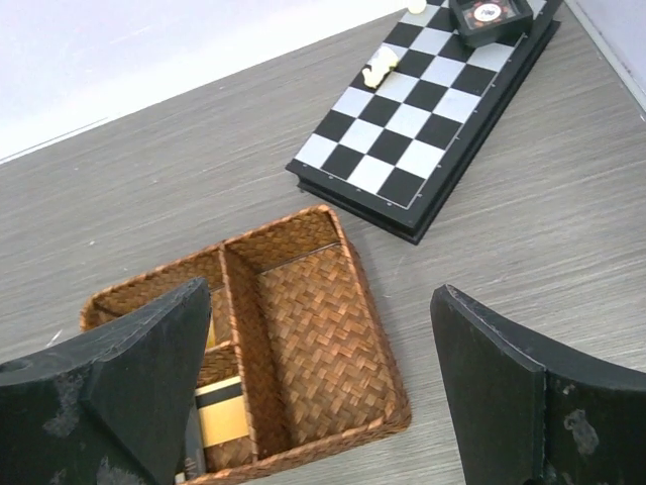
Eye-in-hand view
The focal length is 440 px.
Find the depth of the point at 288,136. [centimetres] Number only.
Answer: 53.4
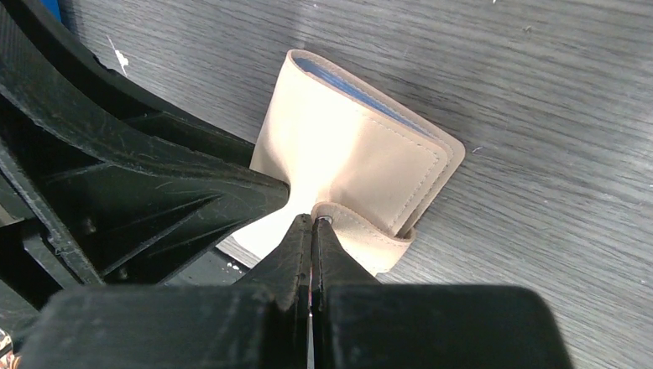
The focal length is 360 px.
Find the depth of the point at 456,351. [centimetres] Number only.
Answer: 3.2
